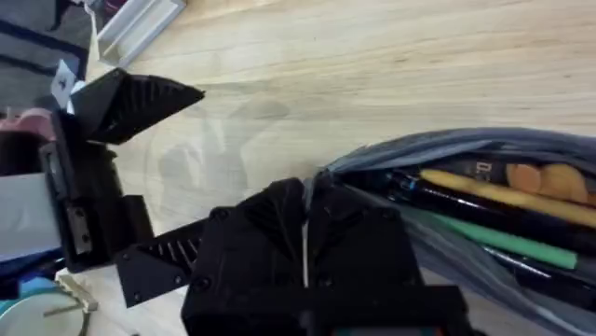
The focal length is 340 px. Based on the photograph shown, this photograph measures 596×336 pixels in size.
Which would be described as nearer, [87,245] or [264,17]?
[87,245]

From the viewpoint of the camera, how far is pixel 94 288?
55.8 cm

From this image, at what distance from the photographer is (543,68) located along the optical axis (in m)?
0.243

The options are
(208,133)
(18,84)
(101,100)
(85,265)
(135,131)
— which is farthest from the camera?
(18,84)

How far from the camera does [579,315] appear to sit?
0.209m

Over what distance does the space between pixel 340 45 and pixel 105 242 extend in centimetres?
27.1

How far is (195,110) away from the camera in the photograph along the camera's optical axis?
462 mm

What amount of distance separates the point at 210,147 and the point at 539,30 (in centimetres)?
35.3

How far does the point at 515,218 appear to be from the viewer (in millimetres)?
222

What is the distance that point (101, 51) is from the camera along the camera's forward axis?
560mm

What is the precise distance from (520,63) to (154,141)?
1.519ft

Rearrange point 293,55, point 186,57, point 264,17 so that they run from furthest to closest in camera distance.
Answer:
1. point 186,57
2. point 264,17
3. point 293,55

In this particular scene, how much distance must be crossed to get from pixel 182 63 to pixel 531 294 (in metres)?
0.477

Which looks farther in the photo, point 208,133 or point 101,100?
point 208,133

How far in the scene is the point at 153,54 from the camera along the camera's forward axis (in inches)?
21.15

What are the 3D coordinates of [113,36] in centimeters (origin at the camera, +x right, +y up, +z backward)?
(-30.7, 20.6, -55.3)

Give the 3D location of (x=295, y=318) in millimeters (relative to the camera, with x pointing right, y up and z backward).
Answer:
(-2, -43, -94)

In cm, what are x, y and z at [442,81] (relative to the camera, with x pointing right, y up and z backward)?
(11.6, 6.8, -28.2)

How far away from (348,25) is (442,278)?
9.69 inches

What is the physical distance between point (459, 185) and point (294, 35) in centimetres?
24.4

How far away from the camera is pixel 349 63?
0.334m

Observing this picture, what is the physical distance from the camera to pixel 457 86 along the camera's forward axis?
275mm

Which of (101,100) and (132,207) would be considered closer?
(101,100)
